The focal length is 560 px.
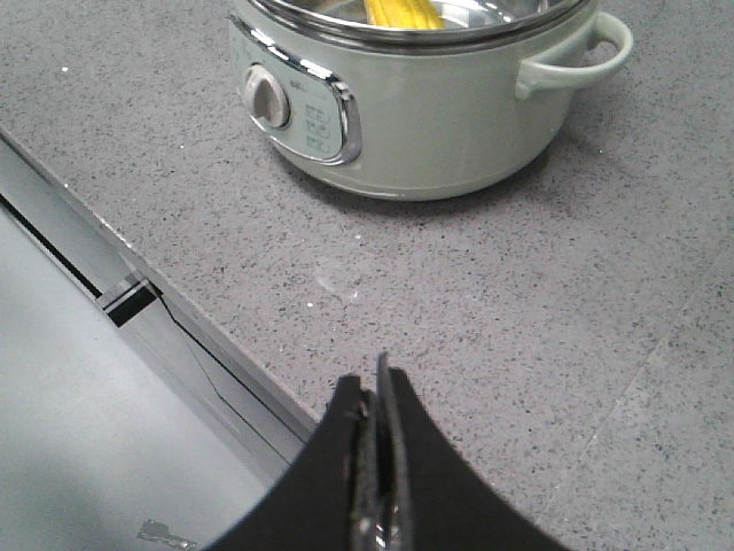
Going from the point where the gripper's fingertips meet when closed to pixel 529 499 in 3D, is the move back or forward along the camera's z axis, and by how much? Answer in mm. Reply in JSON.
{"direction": "forward", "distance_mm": 177}

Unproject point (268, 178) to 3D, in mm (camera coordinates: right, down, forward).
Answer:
(-71, -63, 428)

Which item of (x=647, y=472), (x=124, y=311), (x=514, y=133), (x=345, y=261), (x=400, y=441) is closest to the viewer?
(x=400, y=441)

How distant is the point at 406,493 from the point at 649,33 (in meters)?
0.578

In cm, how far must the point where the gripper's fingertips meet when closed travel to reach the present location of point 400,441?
3.1

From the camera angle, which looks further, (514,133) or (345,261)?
(345,261)

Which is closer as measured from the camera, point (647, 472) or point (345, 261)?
point (647, 472)

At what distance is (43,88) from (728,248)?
0.552 metres

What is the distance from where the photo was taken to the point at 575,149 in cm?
44.2

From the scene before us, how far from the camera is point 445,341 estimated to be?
34.6cm

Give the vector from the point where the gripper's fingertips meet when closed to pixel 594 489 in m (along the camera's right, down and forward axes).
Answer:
(0.117, 0.086, 0.179)

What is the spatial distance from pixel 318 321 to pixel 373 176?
99 mm

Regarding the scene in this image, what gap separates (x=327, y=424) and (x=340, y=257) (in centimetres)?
29.5

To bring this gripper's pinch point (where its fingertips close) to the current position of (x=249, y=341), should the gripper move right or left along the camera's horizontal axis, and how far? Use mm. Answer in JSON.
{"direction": "left", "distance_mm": 73}

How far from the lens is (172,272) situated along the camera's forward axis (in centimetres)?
37.9

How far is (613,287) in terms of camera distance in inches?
14.45

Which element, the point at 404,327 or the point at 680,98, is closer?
the point at 404,327

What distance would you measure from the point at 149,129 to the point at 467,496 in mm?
453

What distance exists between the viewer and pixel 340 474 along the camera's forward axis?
0.077 m

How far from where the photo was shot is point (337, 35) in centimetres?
29.9

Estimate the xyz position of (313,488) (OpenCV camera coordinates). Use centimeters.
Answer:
(-0.6, 3.0, 7.4)

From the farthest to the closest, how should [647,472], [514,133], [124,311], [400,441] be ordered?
1. [124,311]
2. [514,133]
3. [647,472]
4. [400,441]

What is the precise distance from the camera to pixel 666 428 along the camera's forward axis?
314 mm

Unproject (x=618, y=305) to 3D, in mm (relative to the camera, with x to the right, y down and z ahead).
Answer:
(161, 28, 359)

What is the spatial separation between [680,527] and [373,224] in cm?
24.9

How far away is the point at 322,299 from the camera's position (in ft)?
1.198

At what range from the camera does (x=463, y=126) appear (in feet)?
1.090
